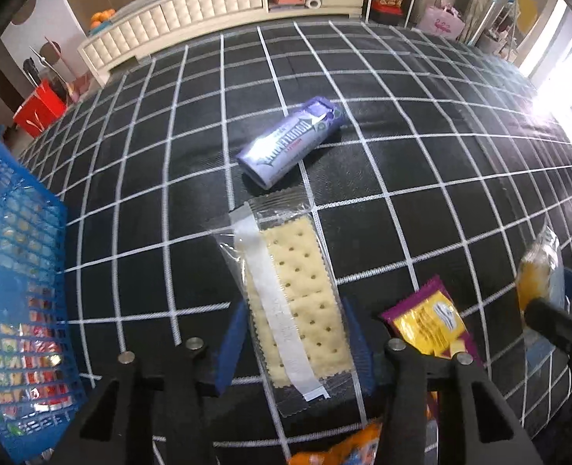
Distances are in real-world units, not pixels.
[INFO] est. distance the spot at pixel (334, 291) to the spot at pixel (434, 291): 5.8 cm.
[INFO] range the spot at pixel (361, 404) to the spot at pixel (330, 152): 14.9 cm.
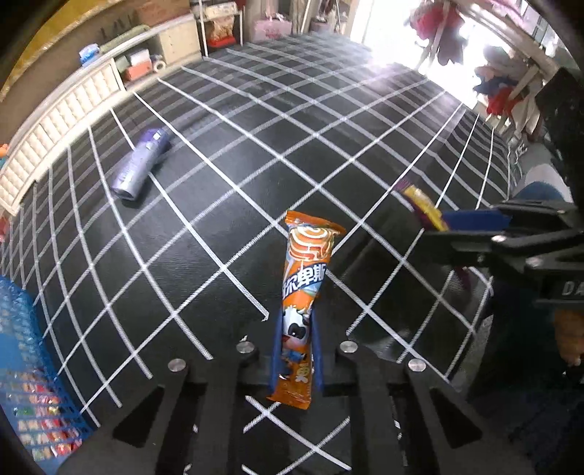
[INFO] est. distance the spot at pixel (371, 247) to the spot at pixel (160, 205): 17.9 cm.
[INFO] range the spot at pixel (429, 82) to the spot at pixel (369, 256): 48.5 cm.
